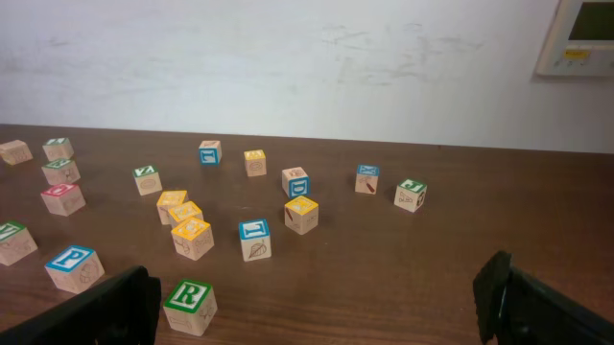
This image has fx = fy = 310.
**Question:** I want to know how far the surface at [243, 165] is from the camera.
Options: 843 millimeters | 327 millimeters | 525 millimeters
**Answer:** 525 millimeters

**Question:** Tell me how much more distant the surface at [323, 42] is than the surface at [566, 239].
Options: 250 millimeters | 365 millimeters | 172 millimeters | 531 millimeters
**Answer:** 172 millimeters

**Question:** What depth would a depth sensor at the camera report for the surface at [435, 244]?
Options: 669 millimeters | 358 millimeters
**Answer:** 358 millimeters

**Question:** From where this photo was taken, how far away is the surface at [498, 286]?
Options: 625 millimeters | 163 millimeters | 320 millimeters | 84 millimeters
**Answer:** 84 millimeters

**Question:** I'd like the distance from the camera to the surface at [507, 87].
Options: 288 millimeters | 547 millimeters
**Answer:** 547 millimeters

**Question:** What's the distance to the surface at [519, 247] from the camera position?
Options: 183 millimeters | 355 millimeters
**Answer:** 355 millimeters

